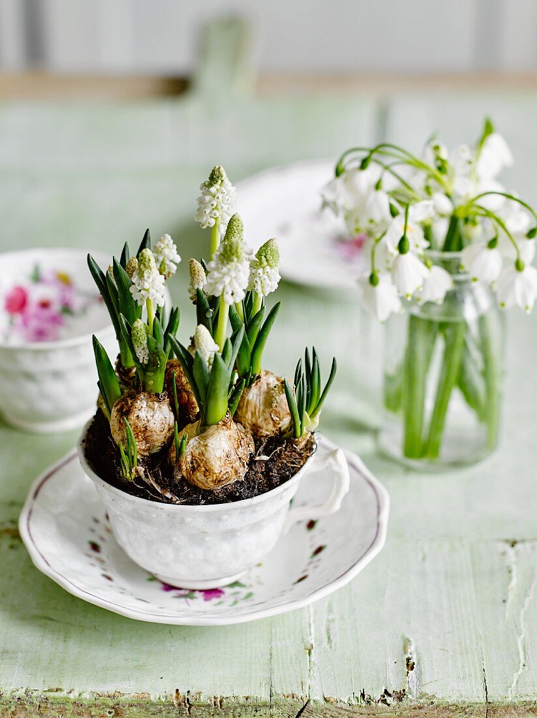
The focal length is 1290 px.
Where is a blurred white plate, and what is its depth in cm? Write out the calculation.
Position in the image: (300, 224)
Edge pixels: (260, 172), (348, 287)
Apparent size = √((348 - 260)² + (287 - 172)²) = 145 px
Physical size ≈ 9.2 cm
Distance from the camera = focal length × physical size / apparent size = 1290 × 9.2 / 145 = 81.8 cm
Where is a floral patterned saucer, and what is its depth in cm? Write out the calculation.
Position in the image: (258, 594)
Edge pixels: (28, 547), (378, 551)
Apparent size = √((378 - 28)² + (551 - 547)²) = 350 px
Physical size ≈ 14.7 cm
Distance from the camera = focal length × physical size / apparent size = 1290 × 14.7 / 350 = 54.2 cm
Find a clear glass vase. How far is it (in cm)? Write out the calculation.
Position in the image: (443, 377)
Edge pixels: (428, 467), (458, 254)
Apparent size = √((458 - 428)² + (467 - 254)²) = 215 px
Physical size ≈ 10.3 cm
Distance from the camera = focal length × physical size / apparent size = 1290 × 10.3 / 215 = 61.8 cm
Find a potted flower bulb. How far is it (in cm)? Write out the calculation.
Position in the image: (202, 410)
Edge pixels: (202, 588), (211, 171)
Apparent size = √((211 - 202)² + (588 - 171)²) = 417 px
Physical size ≈ 16.0 cm
Distance from the camera = focal length × physical size / apparent size = 1290 × 16.0 / 417 = 49.5 cm
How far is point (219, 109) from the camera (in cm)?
96.0
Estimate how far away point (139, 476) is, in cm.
49.6
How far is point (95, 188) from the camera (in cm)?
88.6
